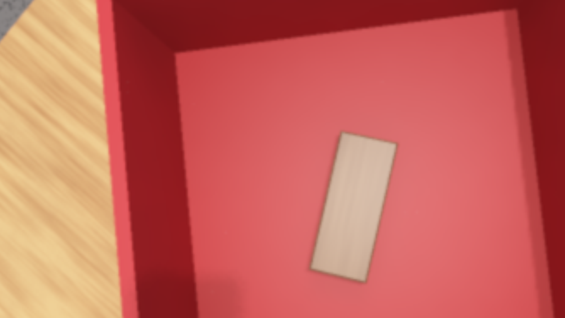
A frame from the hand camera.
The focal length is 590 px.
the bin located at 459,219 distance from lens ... 28.3 centimetres
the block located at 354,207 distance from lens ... 27.5 centimetres
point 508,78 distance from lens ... 28.6 centimetres
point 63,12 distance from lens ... 32.0 centimetres
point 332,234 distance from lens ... 27.5 centimetres
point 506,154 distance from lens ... 28.3 centimetres
